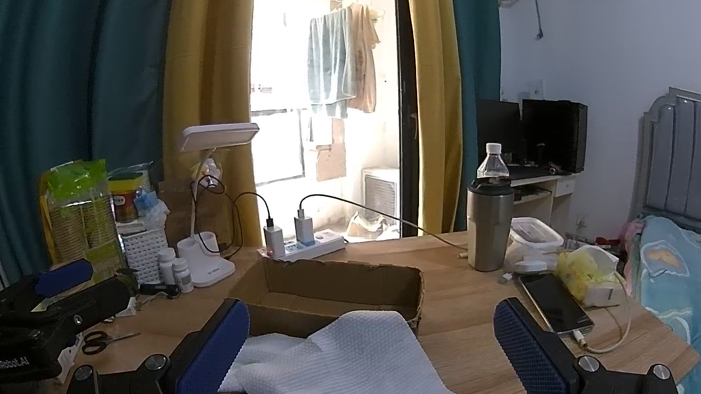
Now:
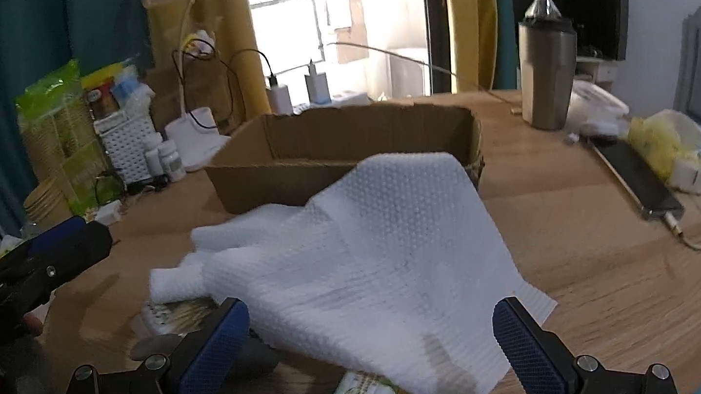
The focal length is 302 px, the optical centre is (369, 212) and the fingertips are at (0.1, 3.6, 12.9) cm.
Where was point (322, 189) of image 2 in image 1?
[315, 331]
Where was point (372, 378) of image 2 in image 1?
out of view
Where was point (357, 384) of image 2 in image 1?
out of view
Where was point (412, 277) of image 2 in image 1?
[368, 387]
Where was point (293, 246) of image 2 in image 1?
[296, 367]
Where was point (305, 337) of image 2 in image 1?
out of view
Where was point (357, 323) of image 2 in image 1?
out of view
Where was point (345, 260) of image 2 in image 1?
[328, 376]
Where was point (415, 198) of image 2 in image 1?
[374, 339]
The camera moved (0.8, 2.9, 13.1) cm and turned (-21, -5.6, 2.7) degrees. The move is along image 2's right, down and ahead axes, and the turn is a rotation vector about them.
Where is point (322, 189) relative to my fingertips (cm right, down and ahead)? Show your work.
Same point in image 1: (315, 331)
Lens distortion: too large to triangulate
Estimated depth ≈ 24.3 cm
Right of the camera = (x - centre x) * depth / focal length = (322 - 369) * 24.3 / 302 = -3.8 cm
Down from the camera = (y - centre y) * depth / focal length = (189 - 212) * 24.3 / 302 = -1.9 cm
Offset = (right, down, depth) - fingertips = (-3.8, -1.9, 24.3) - (0.1, 3.6, 12.9) = (-3.9, -5.5, 11.4) cm
Between the fingers? no
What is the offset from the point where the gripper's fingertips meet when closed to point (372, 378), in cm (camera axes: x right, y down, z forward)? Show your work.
Same point in image 1: out of view, so can't triangulate
Estimated depth ≈ 11.7 cm
Right of the camera ≈ 0.1 cm
Down from the camera ≈ 7.2 cm
Offset = (right, down, depth) - fingertips = (0.1, 7.2, 11.7) - (0.1, 3.6, 12.9) = (0.0, 3.6, -1.2) cm
Between the fingers? no
